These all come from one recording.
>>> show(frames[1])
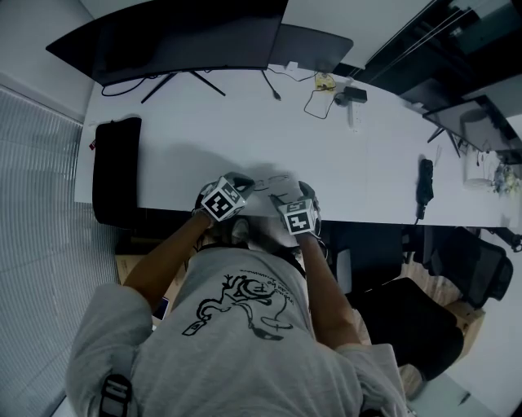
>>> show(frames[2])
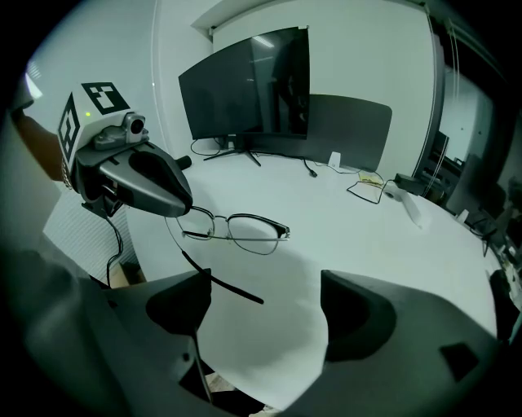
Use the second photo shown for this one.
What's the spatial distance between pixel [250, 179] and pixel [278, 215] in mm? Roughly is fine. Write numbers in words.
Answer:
One hundred eighty-one millimetres.
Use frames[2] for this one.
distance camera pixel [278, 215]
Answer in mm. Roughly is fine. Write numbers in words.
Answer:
Two hundred thirty-nine millimetres.
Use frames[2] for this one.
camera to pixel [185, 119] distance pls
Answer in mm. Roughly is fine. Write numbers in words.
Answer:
Six hundred eighty-seven millimetres.
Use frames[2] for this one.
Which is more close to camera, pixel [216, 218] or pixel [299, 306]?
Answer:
Pixel [299, 306].
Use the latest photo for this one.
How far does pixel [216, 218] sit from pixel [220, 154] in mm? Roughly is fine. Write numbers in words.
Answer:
Four hundred ninety-four millimetres.
